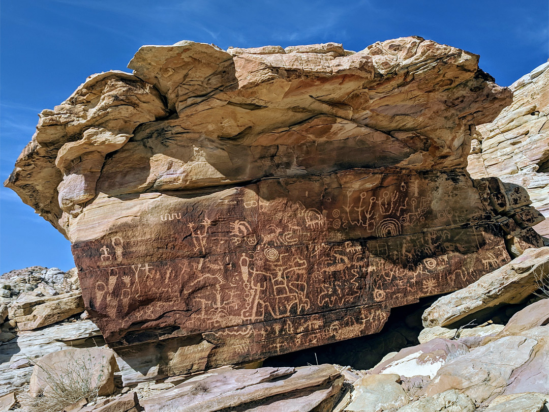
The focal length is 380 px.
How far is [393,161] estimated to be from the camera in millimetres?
7426

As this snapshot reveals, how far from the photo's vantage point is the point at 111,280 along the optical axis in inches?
231

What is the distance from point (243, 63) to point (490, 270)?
6118 mm

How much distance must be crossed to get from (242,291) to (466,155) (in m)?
5.45

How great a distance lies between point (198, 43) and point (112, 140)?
2100 mm

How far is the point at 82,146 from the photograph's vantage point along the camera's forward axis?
6145 millimetres

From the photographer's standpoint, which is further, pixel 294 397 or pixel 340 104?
pixel 340 104

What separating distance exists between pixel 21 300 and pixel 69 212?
2.25 meters

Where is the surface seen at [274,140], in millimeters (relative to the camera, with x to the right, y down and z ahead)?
(5, -1211, 7020)

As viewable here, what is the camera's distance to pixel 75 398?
5.18m

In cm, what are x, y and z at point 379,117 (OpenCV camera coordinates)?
(198, -166, 714)

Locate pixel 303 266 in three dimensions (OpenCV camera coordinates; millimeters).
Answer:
(505, 1067, 6652)

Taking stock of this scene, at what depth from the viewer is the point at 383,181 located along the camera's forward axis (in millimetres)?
7359

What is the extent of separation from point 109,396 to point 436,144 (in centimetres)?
709

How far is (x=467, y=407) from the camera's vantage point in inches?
137

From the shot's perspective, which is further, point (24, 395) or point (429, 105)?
point (429, 105)

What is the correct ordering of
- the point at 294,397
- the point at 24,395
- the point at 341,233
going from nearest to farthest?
the point at 294,397 → the point at 24,395 → the point at 341,233

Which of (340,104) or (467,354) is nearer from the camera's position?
(467,354)

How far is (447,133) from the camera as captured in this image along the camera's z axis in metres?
7.36

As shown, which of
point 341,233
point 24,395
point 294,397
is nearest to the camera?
point 294,397

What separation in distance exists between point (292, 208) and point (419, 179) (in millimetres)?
2804

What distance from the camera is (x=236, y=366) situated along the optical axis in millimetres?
6062

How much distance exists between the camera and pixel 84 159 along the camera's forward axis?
6320 mm
